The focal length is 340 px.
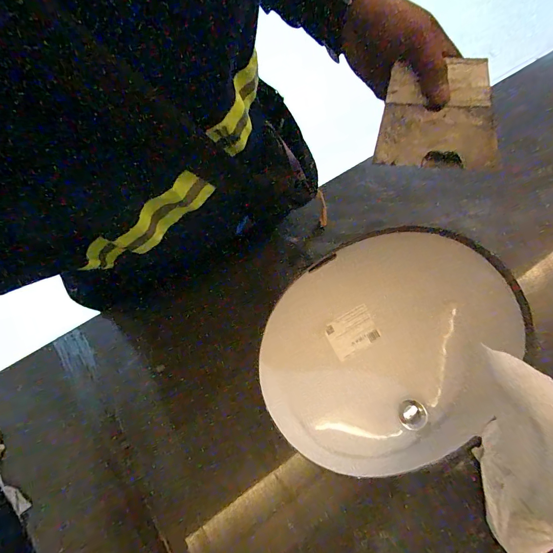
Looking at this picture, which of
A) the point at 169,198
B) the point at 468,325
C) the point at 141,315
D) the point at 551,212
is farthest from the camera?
the point at 468,325

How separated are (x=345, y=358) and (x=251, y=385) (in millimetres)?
241

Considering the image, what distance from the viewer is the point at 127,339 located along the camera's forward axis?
1.725ft

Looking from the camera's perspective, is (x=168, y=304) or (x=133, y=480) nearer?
(x=133, y=480)

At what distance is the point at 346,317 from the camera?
676 mm

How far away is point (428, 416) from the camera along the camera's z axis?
64.7 cm

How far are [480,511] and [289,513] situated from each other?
0.754 feet

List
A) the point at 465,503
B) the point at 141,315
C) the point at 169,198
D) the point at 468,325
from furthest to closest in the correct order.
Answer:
the point at 468,325
the point at 141,315
the point at 465,503
the point at 169,198

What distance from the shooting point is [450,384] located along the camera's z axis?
63.8cm

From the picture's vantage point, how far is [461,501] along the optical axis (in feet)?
1.378

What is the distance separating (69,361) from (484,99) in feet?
1.958

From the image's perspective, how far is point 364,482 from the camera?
451 mm

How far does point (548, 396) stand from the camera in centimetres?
31.3

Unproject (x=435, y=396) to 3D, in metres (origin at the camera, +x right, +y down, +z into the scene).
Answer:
(0.301, 0.228, 0.653)

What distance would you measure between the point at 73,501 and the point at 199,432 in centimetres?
17.0

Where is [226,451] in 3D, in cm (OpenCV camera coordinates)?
(-6.8, 24.0, 47.0)

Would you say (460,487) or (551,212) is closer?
(551,212)

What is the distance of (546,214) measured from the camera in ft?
1.257

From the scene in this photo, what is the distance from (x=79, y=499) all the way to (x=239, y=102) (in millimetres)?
506

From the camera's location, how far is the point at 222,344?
524 millimetres

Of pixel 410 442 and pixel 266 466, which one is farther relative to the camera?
pixel 410 442

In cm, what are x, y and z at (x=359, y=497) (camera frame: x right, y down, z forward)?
(10.7, 28.5, 44.3)

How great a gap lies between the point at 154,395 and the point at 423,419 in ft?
1.584
